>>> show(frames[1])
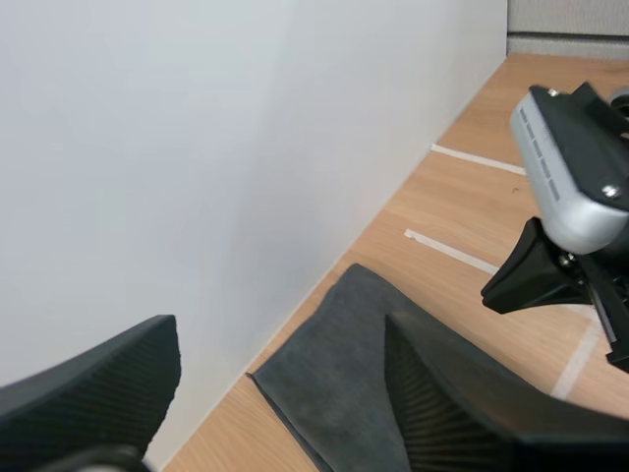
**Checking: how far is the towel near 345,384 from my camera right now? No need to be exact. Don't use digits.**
eighteen inches

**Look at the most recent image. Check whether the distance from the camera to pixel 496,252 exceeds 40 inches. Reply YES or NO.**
NO

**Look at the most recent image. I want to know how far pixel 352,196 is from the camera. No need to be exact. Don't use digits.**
twenty inches

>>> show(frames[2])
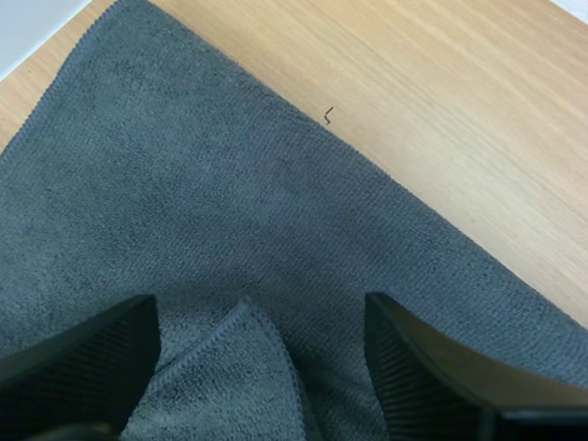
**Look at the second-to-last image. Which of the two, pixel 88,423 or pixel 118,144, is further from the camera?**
pixel 118,144

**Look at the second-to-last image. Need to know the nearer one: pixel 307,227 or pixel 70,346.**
pixel 70,346

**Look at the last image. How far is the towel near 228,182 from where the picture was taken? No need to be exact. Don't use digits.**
seven inches

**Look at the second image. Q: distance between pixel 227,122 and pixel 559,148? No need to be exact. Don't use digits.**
six inches

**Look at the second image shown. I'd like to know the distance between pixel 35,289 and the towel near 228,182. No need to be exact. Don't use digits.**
four inches

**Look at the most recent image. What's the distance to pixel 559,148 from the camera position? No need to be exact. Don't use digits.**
seven inches

